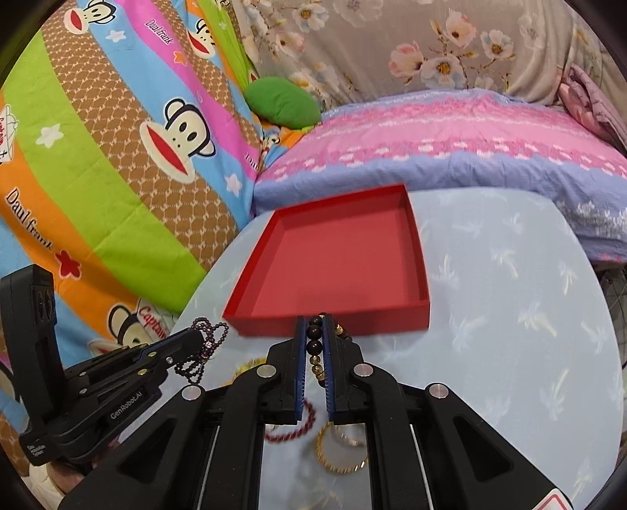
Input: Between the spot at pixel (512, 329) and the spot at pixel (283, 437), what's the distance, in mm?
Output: 261 millimeters
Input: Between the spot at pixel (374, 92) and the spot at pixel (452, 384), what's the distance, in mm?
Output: 1222 millimeters
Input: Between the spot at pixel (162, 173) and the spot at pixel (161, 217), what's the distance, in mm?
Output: 95 millimeters
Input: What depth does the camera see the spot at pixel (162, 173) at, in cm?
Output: 40.1 centimeters
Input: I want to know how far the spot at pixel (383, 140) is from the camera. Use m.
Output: 0.572 meters
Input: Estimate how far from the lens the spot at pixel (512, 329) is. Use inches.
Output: 7.2 inches
